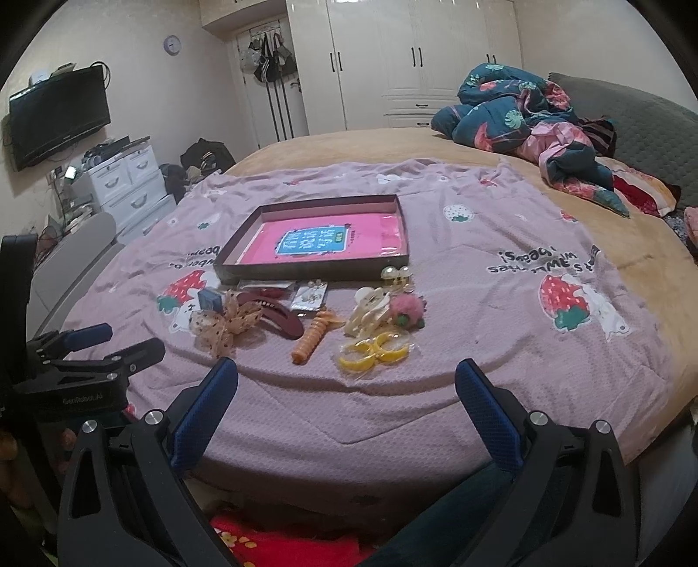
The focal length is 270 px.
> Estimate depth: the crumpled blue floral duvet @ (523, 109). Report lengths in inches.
31.5 inches.
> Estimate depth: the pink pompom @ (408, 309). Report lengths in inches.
11.3 inches.
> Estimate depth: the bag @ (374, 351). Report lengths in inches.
10.4 inches.
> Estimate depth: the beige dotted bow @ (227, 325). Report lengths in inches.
11.7 inches.
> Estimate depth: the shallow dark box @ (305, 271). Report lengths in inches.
14.7 inches.
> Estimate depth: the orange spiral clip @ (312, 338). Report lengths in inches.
11.5 inches.
